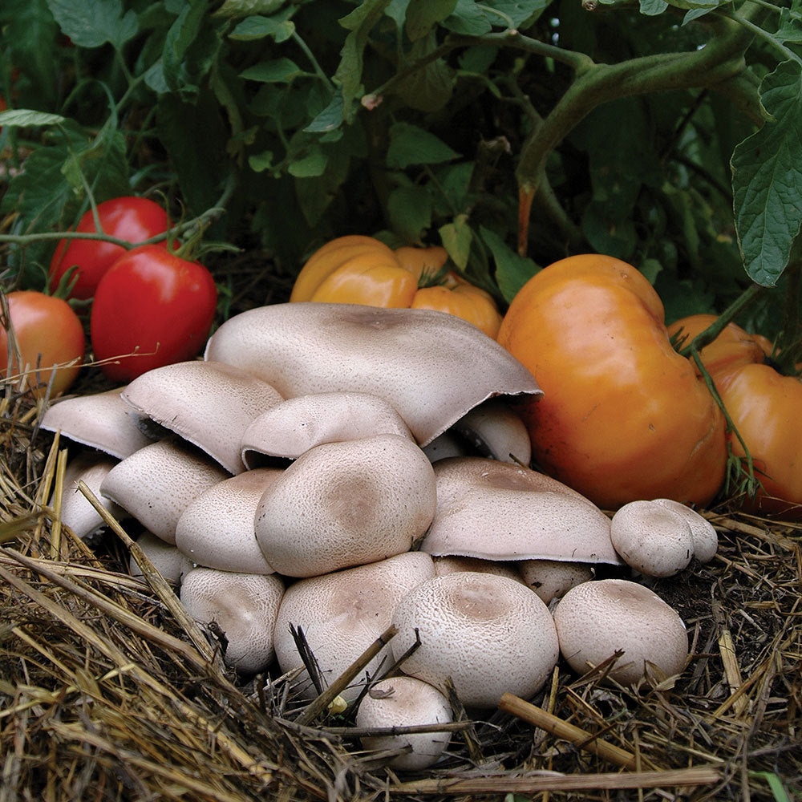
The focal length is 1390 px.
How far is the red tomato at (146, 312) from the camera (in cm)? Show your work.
Opposite edges: (142, 246), (141, 374)
True span ≈ 5.8 cm
Apparent span = sqrt((142 - 141)^2 + (374 - 246)^2) = 128 px
Distance = focal length * true span / apparent span = 1390 * 5.8 / 128 = 63.0 cm
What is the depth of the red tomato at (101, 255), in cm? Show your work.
Opposite edges: (51, 289), (151, 200)
True span ≈ 6.5 cm
Apparent span = sqrt((151 - 51)^2 + (289 - 200)^2) = 134 px
Distance = focal length * true span / apparent span = 1390 * 6.5 / 134 = 67.4 cm
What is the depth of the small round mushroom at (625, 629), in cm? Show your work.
Opposite edges: (557, 632), (687, 632)
True span ≈ 4.4 cm
Apparent span = 687 - 557 = 130 px
Distance = focal length * true span / apparent span = 1390 * 4.4 / 130 = 47.0 cm
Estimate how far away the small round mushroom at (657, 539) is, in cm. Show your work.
Opposite edges: (610, 539), (692, 539)
True span ≈ 3.0 cm
Apparent span = 692 - 610 = 82 px
Distance = focal length * true span / apparent span = 1390 * 3.0 / 82 = 50.9 cm
